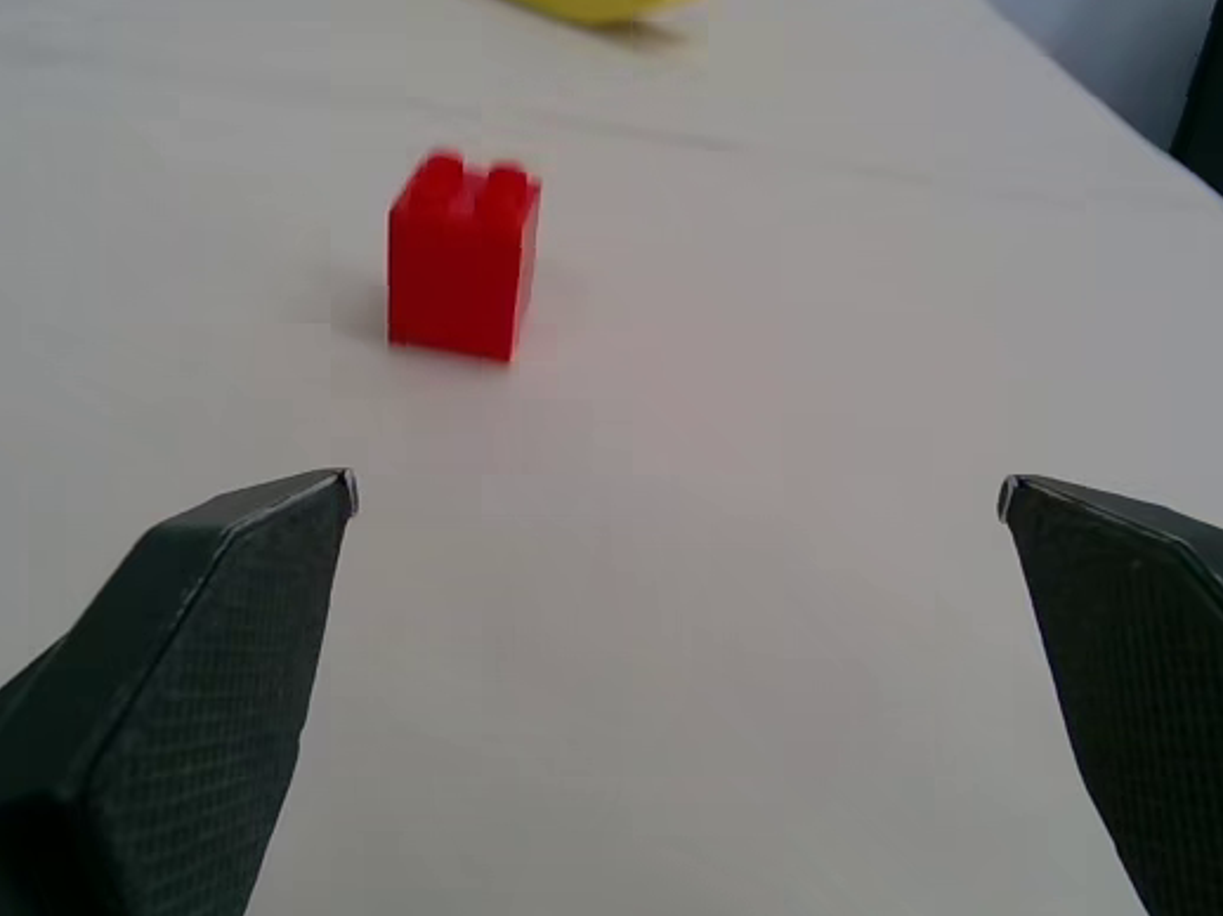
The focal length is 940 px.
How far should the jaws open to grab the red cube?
33 mm
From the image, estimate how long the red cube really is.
48 mm
